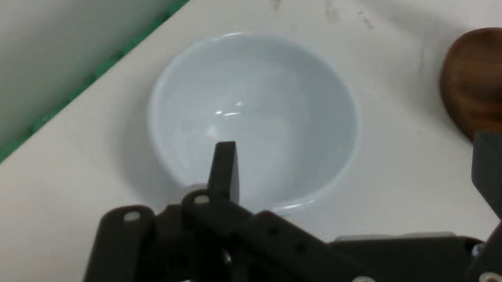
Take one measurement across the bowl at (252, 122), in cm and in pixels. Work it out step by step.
Actual span ≈ 13.9 cm
Edges: (153, 86), (353, 154)
Span in pixels = √((353 − 153)² + (154 − 86)²) = 211 px
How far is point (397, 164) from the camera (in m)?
0.43
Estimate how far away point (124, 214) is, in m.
0.13
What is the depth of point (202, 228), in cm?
12.6
